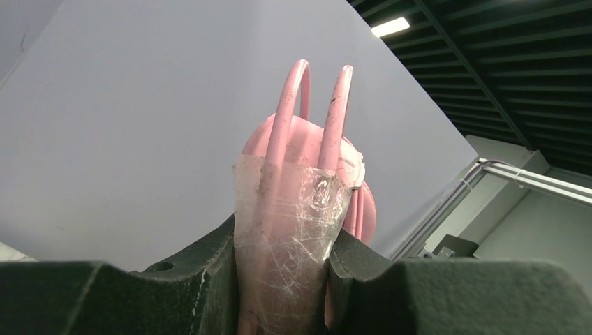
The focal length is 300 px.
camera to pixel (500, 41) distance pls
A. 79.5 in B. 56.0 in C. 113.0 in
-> A. 79.5 in
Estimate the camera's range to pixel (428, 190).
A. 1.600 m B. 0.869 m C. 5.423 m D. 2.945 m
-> B. 0.869 m
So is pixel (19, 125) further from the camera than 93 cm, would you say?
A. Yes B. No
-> B. No
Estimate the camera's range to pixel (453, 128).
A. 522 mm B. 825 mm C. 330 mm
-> B. 825 mm
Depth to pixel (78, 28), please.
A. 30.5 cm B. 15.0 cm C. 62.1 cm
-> C. 62.1 cm
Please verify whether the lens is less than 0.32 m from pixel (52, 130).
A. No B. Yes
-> A. No
